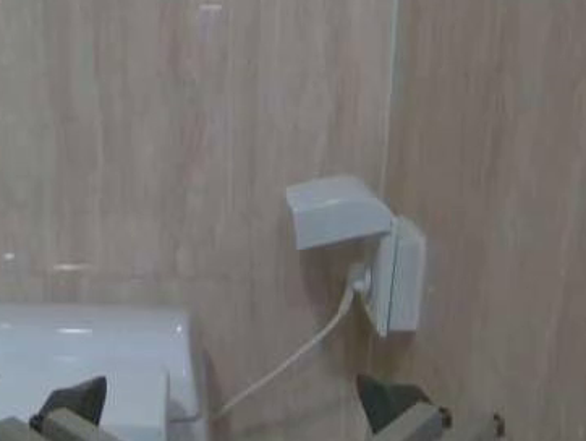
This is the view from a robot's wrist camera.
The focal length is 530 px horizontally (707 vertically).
Point (410, 291) lies at roughly 0.65 m from the camera.
Point (65, 44) sits 0.67 m from the camera.
Along the camera's viewing axis, point (437, 89) is 0.62 m out.
